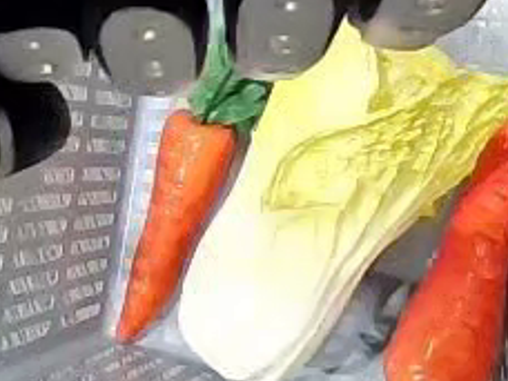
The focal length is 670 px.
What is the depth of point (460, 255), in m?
0.30
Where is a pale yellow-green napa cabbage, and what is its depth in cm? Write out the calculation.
Position in the image: (364, 141)
Edges: (189, 341), (437, 52)
Apparent span = √((437 - 189)² + (341 - 52)²) = 381 px
Actual span ≈ 18.5 cm
Depth = focal length × actual span / apparent span = 670 × 18.5 / 381 = 32.5 cm
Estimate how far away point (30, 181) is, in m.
0.35
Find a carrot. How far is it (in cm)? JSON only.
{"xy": [442, 353], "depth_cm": 29.0}
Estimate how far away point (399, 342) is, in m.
0.30
